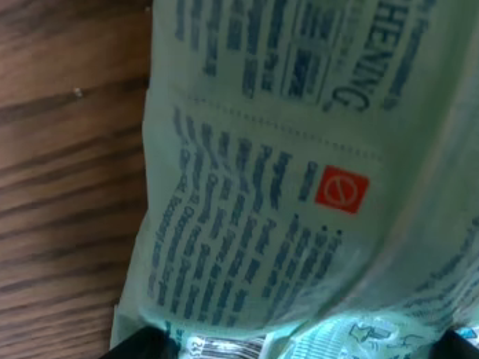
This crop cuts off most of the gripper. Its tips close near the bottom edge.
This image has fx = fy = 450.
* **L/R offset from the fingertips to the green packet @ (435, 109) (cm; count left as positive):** -2.0
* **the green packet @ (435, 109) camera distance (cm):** 6.2
